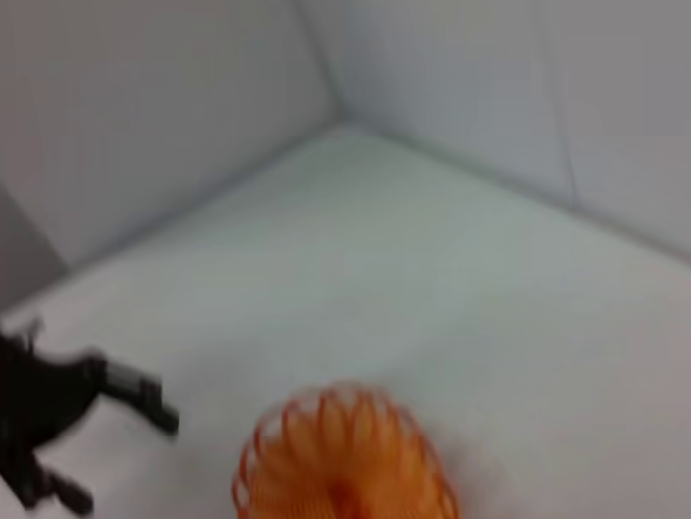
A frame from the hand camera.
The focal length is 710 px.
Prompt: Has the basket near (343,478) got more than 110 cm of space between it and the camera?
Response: No.

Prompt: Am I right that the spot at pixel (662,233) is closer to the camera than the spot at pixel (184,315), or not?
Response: Yes.

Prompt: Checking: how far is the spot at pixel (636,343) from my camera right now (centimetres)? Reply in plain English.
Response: It's 49.3 cm away.

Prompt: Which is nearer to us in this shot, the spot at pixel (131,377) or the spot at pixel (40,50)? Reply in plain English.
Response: The spot at pixel (131,377) is closest.

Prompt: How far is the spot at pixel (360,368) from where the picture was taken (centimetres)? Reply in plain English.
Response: Roughly 56.1 cm.

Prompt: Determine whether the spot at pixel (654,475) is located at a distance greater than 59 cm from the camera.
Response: No.

